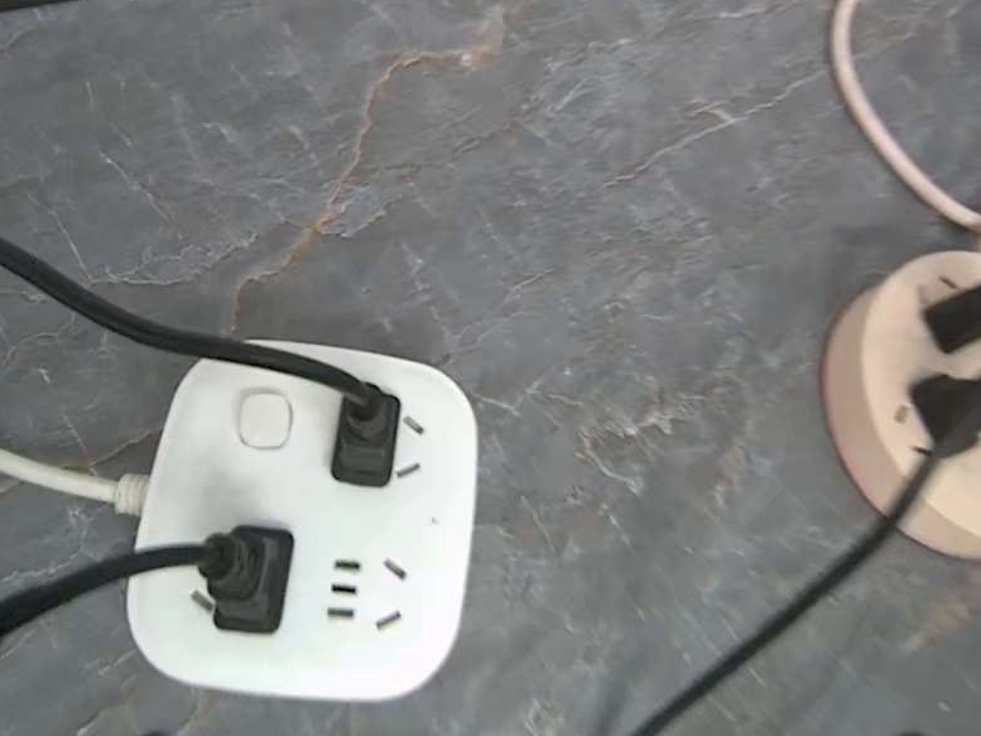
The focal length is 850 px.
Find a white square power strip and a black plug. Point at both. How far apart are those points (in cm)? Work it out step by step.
White square power strip: at (361, 639), depth ≈ 24.9 cm
Black plug: at (370, 413), depth ≈ 25.9 cm
Gap across the image ≈ 6.1 cm
Depth gap = 25.9 − 24.9 = 1.0 cm
Total distance = √(gap across the image² + depth gap²) = √(6.1² + 1.0²) = 6.2 cm
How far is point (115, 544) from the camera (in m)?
0.273
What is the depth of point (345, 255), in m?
0.322
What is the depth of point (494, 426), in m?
0.310
